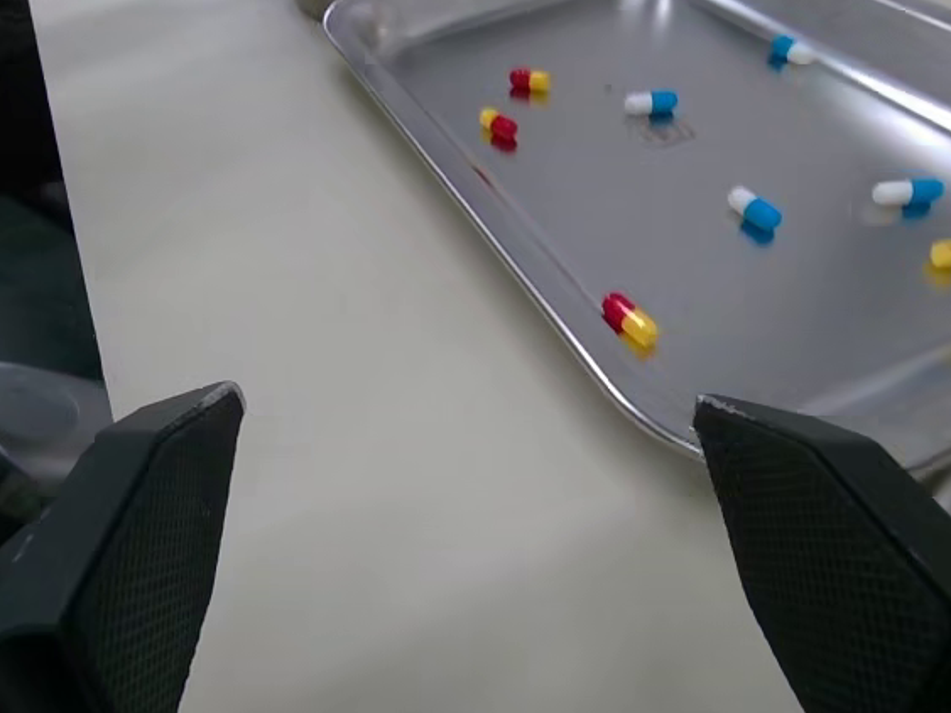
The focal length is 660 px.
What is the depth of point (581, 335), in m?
0.16
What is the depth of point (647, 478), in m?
0.16
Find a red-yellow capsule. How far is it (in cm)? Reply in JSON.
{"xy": [522, 78], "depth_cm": 28.5}
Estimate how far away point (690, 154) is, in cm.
24.8
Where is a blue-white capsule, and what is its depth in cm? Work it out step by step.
Position in the image: (793, 49)
Edge pixels: (771, 44), (814, 55)
Span in the image = √((814 − 771)² + (55 − 44)²) = 44 px
Physical span ≈ 1.8 cm
Distance from the camera = focal length × physical span / span in the image = 660 × 1.8 / 44 = 27.0 cm
